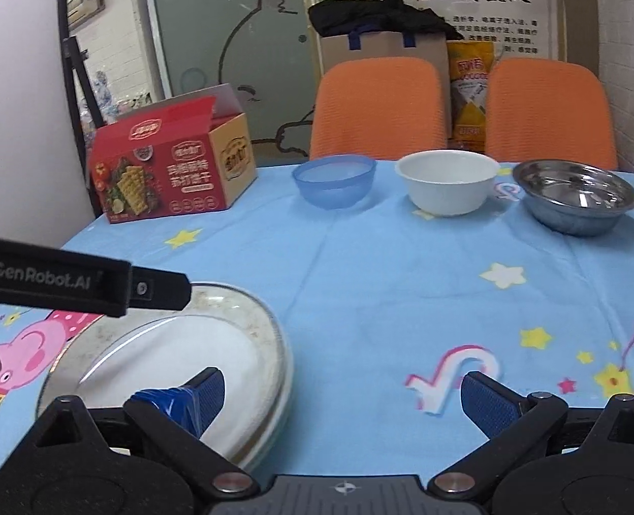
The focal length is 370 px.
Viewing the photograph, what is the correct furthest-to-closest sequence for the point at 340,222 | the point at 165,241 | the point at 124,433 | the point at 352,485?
the point at 165,241 > the point at 340,222 > the point at 124,433 > the point at 352,485

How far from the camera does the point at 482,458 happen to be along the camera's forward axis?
5.9 cm

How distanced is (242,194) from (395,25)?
2.877 ft

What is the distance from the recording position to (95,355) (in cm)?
24.1

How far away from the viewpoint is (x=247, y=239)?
408mm

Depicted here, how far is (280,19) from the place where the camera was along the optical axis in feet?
4.333

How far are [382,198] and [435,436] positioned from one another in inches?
12.39

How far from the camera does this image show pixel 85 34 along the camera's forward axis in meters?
1.573

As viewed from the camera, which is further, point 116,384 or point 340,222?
point 340,222

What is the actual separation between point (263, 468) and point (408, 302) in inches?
6.33

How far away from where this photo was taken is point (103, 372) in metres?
0.233

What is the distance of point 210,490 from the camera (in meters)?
0.052

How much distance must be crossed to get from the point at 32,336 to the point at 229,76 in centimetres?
149.5

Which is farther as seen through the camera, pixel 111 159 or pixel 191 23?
pixel 191 23

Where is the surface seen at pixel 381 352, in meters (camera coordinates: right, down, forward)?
(0.042, 0.062, 0.240)

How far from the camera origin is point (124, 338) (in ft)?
0.844

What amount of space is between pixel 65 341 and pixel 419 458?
0.328 metres

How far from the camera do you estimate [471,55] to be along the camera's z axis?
109.4 cm

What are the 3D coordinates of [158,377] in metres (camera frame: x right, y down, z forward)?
(-0.108, 0.079, 0.231)

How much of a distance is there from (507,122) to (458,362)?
32.36 inches

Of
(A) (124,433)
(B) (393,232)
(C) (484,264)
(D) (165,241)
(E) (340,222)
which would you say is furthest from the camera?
(D) (165,241)

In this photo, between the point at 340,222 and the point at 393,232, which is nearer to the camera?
the point at 393,232

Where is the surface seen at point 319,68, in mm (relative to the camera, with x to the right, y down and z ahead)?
(-1, -755, 1388)
